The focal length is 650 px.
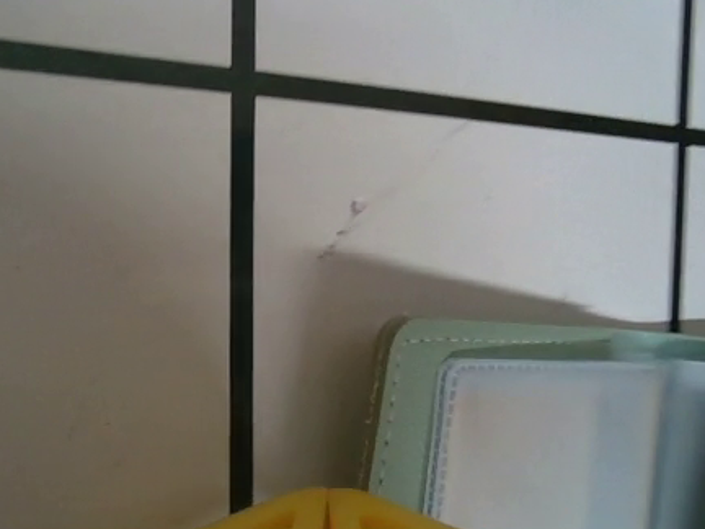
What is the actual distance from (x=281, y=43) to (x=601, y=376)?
9.2 centimetres

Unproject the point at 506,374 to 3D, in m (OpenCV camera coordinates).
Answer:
(0.029, 0.021, 0.123)

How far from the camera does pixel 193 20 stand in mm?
95

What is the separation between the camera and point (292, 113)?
103 millimetres

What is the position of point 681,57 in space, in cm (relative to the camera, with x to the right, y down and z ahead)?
(7.1, -4.5, 14.3)

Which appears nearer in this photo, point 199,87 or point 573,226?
point 199,87

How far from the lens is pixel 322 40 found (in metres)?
0.105

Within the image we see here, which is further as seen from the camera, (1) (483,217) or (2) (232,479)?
(1) (483,217)

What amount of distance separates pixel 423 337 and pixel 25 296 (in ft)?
0.205

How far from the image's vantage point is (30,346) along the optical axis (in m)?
0.086

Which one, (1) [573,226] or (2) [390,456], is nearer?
(2) [390,456]

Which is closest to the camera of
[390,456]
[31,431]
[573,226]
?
[31,431]

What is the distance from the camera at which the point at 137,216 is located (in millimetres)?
92

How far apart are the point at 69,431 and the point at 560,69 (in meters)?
0.109

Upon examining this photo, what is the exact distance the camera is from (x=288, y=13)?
10.2 cm

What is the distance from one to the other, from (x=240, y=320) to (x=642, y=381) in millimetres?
91

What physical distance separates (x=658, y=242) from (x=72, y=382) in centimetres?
12.0

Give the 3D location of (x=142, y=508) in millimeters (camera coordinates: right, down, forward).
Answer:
(-31, 37, 94)

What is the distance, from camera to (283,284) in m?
0.103

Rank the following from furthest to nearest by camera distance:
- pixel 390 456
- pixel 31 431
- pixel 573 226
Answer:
pixel 573 226 → pixel 390 456 → pixel 31 431

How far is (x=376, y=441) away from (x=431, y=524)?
0.096 feet

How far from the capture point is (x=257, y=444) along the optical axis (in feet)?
0.334

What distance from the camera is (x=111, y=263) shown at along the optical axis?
0.298 ft
